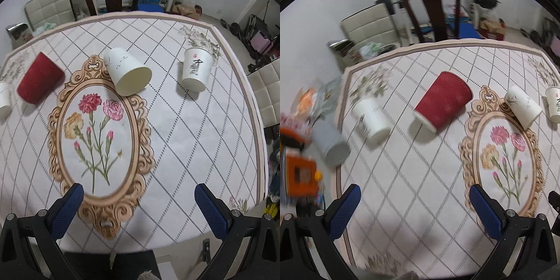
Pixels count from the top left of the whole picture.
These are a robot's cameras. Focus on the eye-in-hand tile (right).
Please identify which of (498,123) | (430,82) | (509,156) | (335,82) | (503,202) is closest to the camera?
(503,202)

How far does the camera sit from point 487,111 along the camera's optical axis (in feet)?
0.890

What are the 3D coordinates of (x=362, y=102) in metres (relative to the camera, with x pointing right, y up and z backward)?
(-0.122, 0.083, -0.259)

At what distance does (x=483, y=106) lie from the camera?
10.92 inches

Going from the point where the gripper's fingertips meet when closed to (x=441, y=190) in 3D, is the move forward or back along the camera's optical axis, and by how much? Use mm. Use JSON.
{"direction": "forward", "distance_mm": 115}

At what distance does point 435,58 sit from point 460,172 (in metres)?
0.326

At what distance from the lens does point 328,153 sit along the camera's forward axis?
0.239 m

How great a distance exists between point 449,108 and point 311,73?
72.2 cm

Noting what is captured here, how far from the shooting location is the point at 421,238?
21.8cm

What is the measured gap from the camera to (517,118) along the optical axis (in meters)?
0.238

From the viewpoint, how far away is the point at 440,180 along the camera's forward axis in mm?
250

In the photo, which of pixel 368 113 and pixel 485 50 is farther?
pixel 485 50

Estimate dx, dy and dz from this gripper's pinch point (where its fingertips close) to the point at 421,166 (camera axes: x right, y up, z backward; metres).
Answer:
(0.009, -0.014, -0.135)

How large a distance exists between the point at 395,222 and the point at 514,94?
374 millimetres

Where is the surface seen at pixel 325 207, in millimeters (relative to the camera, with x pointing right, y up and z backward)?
(-279, -197, -278)

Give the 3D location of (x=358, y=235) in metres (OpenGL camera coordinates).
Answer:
(-0.149, -0.234, -0.237)

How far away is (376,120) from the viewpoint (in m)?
0.256

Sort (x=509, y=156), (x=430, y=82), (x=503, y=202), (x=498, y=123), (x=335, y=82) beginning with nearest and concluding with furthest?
(x=503, y=202) < (x=509, y=156) < (x=498, y=123) < (x=430, y=82) < (x=335, y=82)

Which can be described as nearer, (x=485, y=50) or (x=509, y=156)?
(x=509, y=156)

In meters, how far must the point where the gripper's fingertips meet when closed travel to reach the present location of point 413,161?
0.142

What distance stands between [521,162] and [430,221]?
0.769 feet

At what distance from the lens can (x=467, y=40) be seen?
35.3 cm

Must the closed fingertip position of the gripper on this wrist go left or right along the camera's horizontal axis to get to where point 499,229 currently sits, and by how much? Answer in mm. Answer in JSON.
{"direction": "right", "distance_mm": 58}

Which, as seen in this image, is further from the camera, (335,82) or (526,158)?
(335,82)

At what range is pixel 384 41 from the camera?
0.862m

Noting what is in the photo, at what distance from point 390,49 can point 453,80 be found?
35.74 inches

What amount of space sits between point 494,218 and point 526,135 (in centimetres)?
27.3
